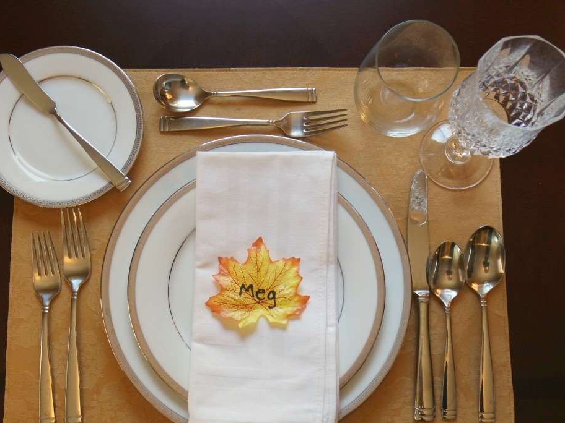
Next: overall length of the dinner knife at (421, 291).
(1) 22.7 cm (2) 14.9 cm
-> 1
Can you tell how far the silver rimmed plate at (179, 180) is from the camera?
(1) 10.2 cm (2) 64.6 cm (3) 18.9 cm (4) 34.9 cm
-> 2
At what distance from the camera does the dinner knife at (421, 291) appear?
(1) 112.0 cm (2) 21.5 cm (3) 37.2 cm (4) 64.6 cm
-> 4
